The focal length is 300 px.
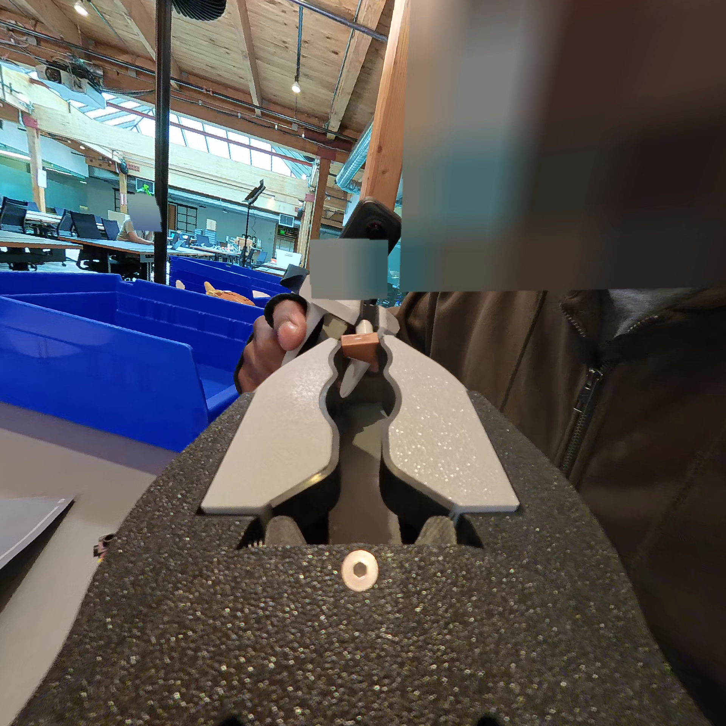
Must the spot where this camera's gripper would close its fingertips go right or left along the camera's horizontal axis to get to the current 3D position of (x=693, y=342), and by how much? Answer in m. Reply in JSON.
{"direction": "right", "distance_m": 0.190}

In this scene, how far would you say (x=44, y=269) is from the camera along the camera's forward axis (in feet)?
11.465

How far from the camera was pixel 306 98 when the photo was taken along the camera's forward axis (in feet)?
15.591

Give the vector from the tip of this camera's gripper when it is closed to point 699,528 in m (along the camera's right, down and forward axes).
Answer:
(0.181, 0.098, 0.019)

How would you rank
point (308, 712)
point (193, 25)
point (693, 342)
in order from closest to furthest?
1. point (308, 712)
2. point (693, 342)
3. point (193, 25)

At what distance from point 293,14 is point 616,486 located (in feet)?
16.345

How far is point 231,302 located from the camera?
1.389 ft

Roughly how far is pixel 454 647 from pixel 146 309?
1.739ft

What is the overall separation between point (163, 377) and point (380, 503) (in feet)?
0.653

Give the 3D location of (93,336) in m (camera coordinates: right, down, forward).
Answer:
(-0.206, -0.020, 0.233)

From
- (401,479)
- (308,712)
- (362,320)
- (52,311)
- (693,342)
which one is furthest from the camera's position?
(52,311)

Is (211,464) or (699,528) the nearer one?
(211,464)

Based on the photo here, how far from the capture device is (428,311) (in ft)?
1.273

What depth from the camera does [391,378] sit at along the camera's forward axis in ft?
0.328

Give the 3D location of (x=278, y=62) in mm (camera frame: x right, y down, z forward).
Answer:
(-1142, -4041, 4098)

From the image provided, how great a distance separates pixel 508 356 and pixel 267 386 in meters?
0.248

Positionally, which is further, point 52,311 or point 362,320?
point 52,311

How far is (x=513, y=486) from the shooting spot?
0.219 feet

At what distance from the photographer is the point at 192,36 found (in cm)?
390.7

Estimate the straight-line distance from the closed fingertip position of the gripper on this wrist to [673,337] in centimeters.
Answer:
19.0

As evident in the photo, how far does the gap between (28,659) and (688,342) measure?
14.05 inches

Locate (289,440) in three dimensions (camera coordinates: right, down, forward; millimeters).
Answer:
(-19, 20, 78)

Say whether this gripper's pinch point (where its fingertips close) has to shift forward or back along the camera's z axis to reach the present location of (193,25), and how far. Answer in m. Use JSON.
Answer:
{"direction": "forward", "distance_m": 3.564}

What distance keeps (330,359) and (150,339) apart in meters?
0.184

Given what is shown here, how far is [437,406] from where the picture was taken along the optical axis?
89 mm

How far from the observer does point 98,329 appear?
0.229 meters

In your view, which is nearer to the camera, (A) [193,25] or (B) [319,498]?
(B) [319,498]
